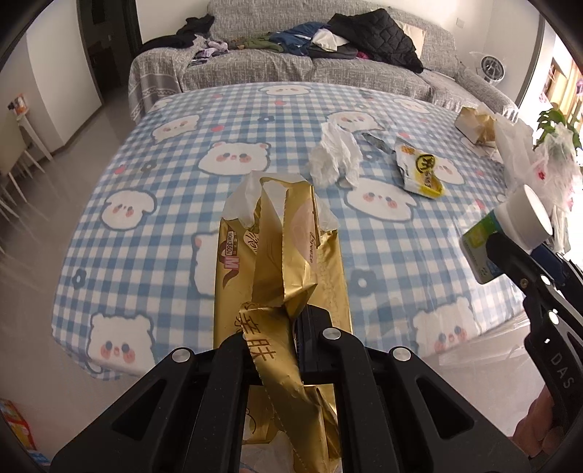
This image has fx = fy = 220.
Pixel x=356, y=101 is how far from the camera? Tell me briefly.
Its depth is about 16.7 inches.
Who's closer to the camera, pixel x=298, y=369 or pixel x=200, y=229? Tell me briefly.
It looks like pixel x=298, y=369 is nearer.
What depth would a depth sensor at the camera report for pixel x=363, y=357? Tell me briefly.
The depth is 2.5 inches.
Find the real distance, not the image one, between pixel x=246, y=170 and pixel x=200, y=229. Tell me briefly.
~4.0 inches
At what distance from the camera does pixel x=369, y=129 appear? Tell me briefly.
14.1 inches or so.
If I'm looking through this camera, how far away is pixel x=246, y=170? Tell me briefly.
The depth is 11.2 inches.
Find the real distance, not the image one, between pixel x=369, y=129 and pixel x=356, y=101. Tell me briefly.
About 5.1 inches, straight-line.
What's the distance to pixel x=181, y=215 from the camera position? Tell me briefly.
About 9.6 inches.
